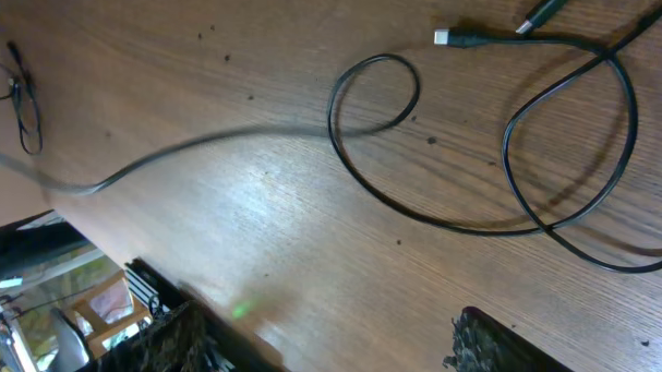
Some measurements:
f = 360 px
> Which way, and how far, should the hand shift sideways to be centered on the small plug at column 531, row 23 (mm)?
100 mm right
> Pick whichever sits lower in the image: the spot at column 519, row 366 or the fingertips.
the spot at column 519, row 366
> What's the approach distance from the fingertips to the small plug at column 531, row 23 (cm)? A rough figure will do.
13 cm
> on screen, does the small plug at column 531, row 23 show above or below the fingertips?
above
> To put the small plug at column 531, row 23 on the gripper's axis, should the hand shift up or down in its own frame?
up
